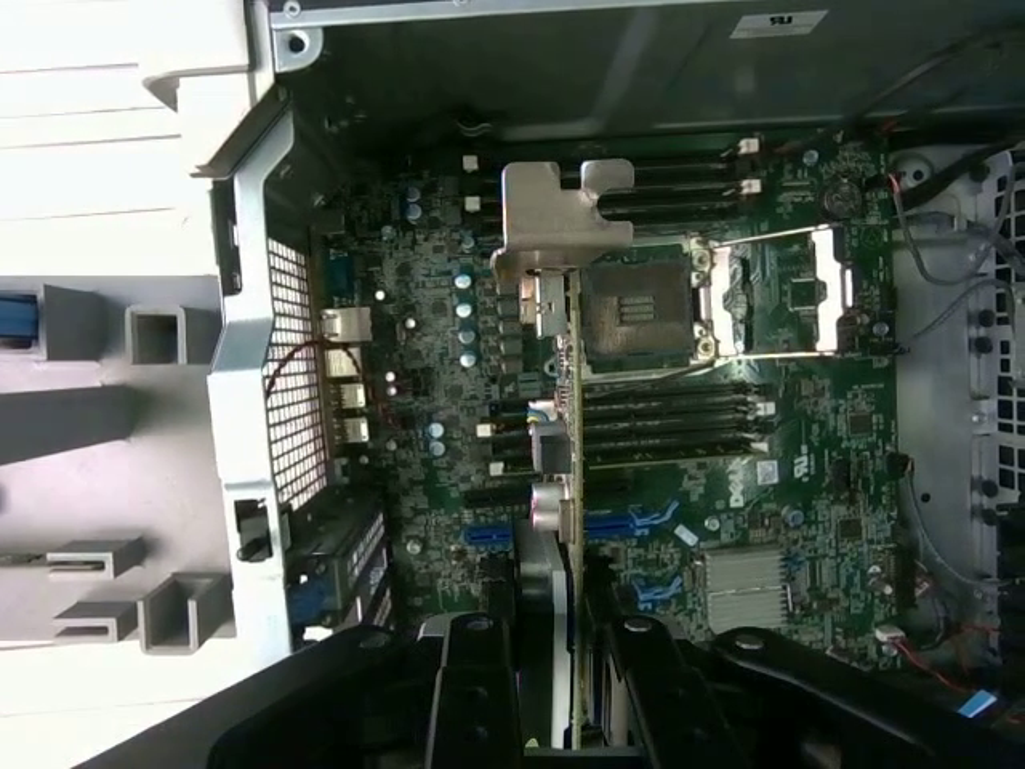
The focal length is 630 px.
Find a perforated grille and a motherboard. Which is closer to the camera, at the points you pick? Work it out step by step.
Perforated grille: at (293, 401), depth ≈ 26.7 cm
Motherboard: at (734, 369), depth ≈ 34.2 cm
Compare the depths: 26.7 < 34.2
Answer: perforated grille
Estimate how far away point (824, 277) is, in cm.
29.3
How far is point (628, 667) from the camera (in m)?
0.093
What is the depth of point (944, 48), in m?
0.249
